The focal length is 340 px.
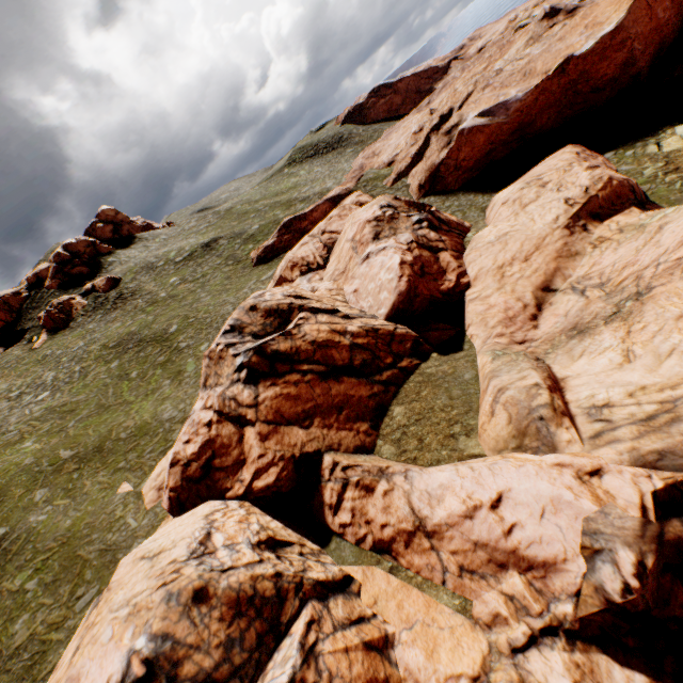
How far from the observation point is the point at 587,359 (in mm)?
16344

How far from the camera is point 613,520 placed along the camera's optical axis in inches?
424

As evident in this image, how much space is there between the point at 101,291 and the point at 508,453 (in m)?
56.8

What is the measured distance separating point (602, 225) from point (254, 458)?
1000 inches

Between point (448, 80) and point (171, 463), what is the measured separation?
2872 inches

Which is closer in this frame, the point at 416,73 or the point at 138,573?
the point at 138,573

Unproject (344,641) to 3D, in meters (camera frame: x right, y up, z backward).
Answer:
(0.09, -9.97, -11.33)

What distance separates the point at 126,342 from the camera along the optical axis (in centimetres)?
3953

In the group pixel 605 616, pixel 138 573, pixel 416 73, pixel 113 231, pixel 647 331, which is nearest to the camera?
pixel 605 616

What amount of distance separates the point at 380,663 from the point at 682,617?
904 centimetres

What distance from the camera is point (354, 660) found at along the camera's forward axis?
36.4 ft

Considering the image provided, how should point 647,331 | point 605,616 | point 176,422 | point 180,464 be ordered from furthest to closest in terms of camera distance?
point 176,422 > point 180,464 > point 647,331 > point 605,616

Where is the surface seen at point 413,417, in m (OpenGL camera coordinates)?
(4.00, -4.24, -18.98)

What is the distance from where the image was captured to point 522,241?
2338 centimetres

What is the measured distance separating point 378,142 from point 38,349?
60.3 meters

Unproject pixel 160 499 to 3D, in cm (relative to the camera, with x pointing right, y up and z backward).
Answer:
(-1126, -987, -2127)

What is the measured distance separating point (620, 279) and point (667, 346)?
4.97 metres

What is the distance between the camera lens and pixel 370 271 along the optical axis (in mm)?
26172

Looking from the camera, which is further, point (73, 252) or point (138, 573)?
point (73, 252)

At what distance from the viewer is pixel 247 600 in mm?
11586

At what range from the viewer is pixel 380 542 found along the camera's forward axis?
14922 millimetres

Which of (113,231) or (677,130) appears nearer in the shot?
(677,130)

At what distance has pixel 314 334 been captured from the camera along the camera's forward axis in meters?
21.2
